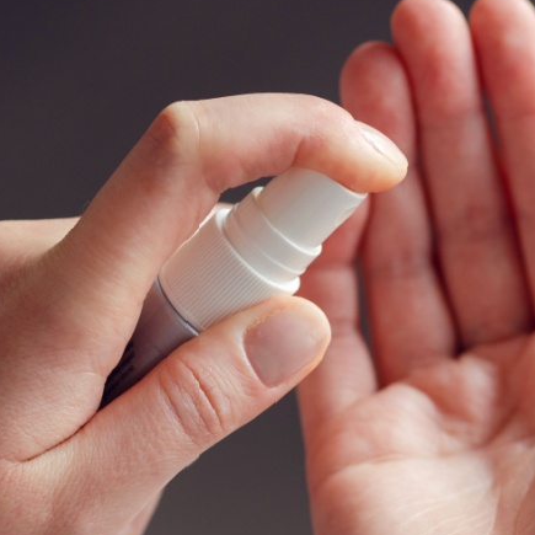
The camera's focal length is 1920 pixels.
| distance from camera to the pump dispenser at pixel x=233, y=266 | 16.4 inches |
